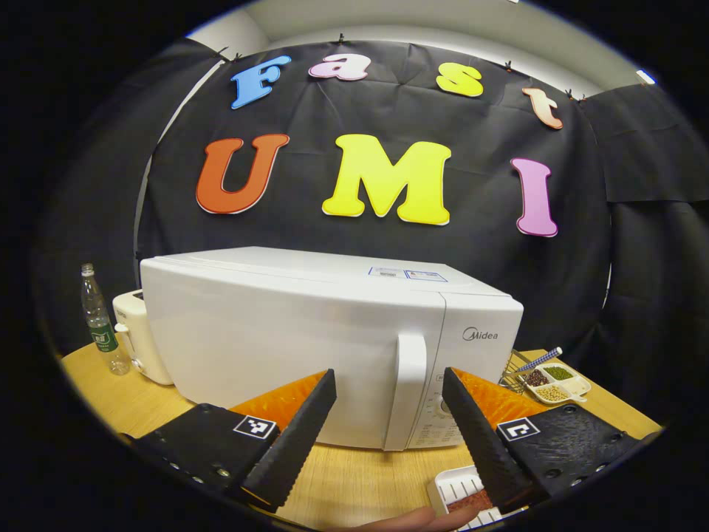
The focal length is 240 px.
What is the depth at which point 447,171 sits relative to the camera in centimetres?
58.2

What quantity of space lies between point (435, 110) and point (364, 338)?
0.781 meters

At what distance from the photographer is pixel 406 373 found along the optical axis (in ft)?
0.470

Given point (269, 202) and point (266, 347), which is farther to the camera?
point (269, 202)

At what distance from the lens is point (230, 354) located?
18.6cm

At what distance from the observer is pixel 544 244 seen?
1.778 ft

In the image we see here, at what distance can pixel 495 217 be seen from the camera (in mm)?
560

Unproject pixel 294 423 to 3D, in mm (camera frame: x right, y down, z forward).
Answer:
(-32, 81, 84)

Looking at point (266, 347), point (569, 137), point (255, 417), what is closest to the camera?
point (255, 417)

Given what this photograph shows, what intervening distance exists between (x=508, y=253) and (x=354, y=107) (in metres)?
0.692

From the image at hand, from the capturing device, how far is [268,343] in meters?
0.178

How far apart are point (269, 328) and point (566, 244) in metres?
0.829

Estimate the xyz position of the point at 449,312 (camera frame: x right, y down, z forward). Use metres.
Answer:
(0.067, 0.038, 0.157)

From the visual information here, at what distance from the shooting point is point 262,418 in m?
0.085

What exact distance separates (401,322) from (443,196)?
0.542 meters

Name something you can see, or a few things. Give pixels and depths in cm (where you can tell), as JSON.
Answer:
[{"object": "toaster", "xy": [139, 336]}, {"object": "wooden table", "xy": [361, 480]}, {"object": "plastic bottle", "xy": [99, 321]}, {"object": "white microwave oven", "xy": [295, 347], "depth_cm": 17.5}]

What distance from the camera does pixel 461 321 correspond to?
156 millimetres

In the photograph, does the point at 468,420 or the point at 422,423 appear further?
the point at 422,423
